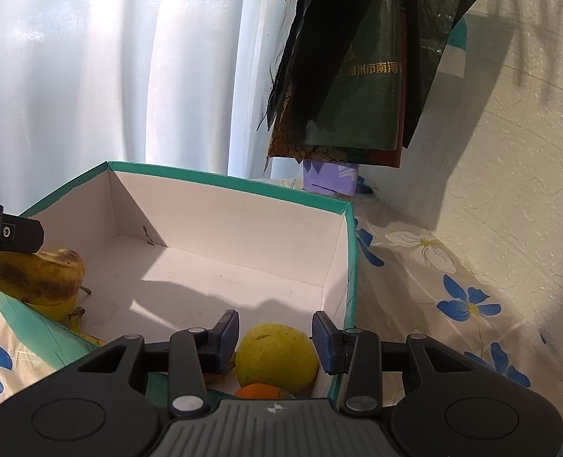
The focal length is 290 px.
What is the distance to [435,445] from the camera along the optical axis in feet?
0.12

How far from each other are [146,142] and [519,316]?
0.65m

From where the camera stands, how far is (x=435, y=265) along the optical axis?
38.7 cm

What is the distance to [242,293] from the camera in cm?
30.4

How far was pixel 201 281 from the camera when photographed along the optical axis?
0.31 m

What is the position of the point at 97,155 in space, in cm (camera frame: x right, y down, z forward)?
(-30.8, -12.8, 41.8)

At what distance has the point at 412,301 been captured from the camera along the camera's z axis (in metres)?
0.32

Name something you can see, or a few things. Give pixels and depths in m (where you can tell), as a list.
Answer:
- lemon (277, 356): 0.182 m
- orange fruit (259, 392)

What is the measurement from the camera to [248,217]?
303mm

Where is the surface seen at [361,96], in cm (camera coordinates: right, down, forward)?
(7.9, -13.0, 26.1)

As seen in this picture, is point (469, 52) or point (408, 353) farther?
point (469, 52)

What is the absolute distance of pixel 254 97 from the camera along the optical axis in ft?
1.55

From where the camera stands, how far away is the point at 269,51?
0.43 meters

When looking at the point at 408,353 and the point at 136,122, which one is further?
the point at 136,122

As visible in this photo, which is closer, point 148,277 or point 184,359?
point 184,359

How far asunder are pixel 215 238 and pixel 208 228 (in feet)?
0.05

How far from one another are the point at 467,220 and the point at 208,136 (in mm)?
447

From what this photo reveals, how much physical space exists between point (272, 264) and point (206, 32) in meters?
0.37
